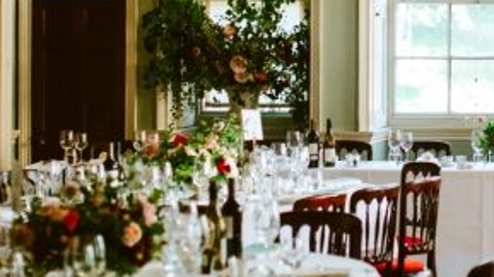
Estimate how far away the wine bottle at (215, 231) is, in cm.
552.0
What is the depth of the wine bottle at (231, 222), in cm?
546.9
